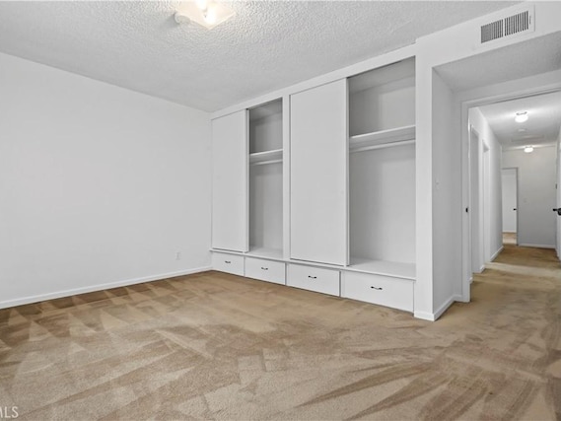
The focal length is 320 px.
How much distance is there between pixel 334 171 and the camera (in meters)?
3.65

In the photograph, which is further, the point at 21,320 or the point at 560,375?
the point at 21,320

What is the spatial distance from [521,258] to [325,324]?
570 cm

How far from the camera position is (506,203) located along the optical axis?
11.9 metres

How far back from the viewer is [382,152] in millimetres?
3966

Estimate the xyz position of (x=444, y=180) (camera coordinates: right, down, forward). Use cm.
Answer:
(167, -30, 324)

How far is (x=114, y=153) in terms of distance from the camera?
409cm

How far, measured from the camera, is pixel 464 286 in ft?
11.6

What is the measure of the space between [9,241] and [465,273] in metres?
4.92

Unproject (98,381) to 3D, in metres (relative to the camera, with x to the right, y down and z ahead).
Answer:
(-1.08, 1.01, 1.86)

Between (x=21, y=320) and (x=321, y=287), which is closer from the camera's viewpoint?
(x=21, y=320)

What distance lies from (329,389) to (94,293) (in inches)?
127

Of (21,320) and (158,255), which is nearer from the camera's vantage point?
(21,320)

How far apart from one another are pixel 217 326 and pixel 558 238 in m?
7.43

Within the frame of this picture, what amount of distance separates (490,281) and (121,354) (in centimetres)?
464

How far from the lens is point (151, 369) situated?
6.54 ft

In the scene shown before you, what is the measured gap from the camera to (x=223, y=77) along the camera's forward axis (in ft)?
12.7

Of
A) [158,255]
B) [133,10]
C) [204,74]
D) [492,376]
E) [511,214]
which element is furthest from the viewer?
[511,214]

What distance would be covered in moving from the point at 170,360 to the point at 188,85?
3.32 m

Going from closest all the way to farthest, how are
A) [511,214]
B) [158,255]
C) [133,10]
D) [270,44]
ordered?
1. [133,10]
2. [270,44]
3. [158,255]
4. [511,214]

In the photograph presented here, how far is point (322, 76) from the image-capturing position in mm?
3770

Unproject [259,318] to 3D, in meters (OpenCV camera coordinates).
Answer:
(-0.19, 1.00, 2.93)

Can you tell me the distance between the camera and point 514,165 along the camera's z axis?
878 centimetres
